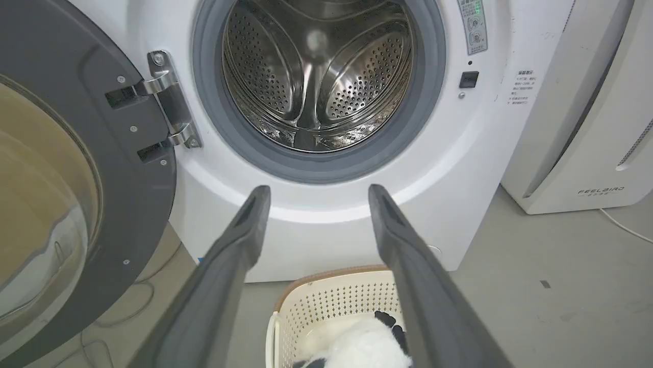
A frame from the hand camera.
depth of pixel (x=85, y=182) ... 27 cm
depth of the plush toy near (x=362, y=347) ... 39 cm
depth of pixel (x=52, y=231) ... 23 cm
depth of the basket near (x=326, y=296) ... 51 cm
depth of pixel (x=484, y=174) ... 42 cm
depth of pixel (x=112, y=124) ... 28 cm
